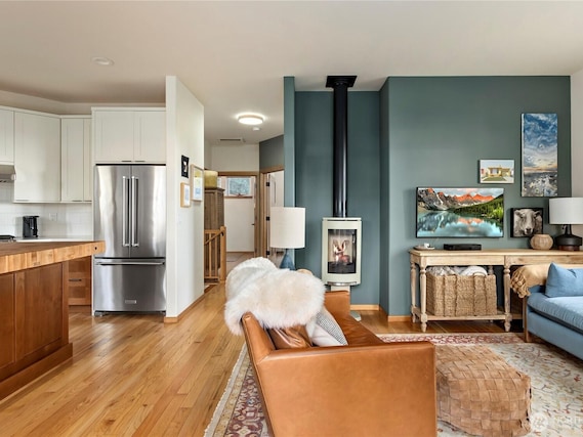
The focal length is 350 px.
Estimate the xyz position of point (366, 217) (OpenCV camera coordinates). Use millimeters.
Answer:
(924, -12, 4287)

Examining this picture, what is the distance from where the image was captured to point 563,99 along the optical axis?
12.7 ft

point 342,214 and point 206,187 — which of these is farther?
point 206,187

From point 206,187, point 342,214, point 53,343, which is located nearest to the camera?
point 53,343

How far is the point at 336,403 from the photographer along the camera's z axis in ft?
4.75

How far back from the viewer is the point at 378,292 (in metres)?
4.31

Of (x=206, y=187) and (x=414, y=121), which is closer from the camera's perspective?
(x=414, y=121)

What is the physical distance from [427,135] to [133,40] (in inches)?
121

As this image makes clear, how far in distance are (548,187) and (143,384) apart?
4.40 m

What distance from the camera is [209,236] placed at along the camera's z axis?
5.95 meters

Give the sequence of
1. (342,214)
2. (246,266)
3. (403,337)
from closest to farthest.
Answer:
(246,266)
(403,337)
(342,214)

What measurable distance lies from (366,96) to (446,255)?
2.17 metres

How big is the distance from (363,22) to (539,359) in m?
3.07

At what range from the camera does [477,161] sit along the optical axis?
12.7 ft

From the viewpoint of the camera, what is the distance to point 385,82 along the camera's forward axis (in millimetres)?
3997

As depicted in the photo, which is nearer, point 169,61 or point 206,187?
point 169,61

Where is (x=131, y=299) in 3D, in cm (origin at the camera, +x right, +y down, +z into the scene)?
(-188, 95, 412)

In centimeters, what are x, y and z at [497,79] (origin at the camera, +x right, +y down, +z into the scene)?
(230, -156, 386)

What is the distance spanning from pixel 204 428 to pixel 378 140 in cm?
353

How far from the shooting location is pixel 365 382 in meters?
1.46

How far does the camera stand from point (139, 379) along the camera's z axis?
2.53 m

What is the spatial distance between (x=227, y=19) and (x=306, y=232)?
245 cm

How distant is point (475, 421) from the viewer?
175cm
